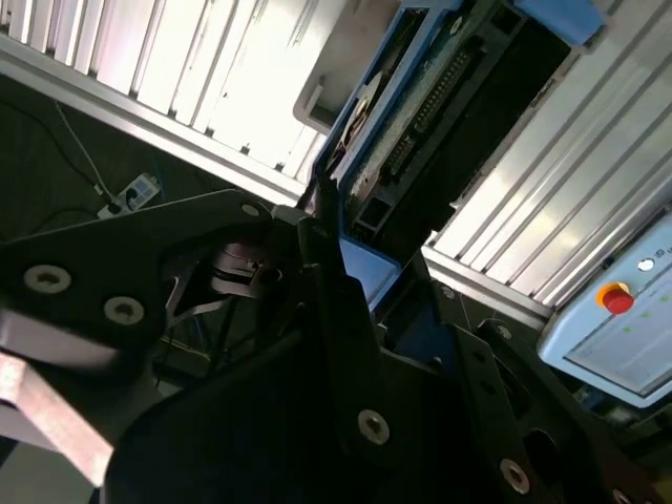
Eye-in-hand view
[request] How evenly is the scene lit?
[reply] The lighting is uneven, with the metal table surface very bright while the gripper and floor are dark.
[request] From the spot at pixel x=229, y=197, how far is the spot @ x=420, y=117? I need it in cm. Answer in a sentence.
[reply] The Euclidean distance from the spot at pixel x=229, y=197 to the spot @ x=420, y=117 measures 5.3 cm.
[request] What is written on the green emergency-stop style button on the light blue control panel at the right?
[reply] The button is red, not green, and no writing can be made out on it.
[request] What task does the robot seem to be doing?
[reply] Handling or working on an electronic device
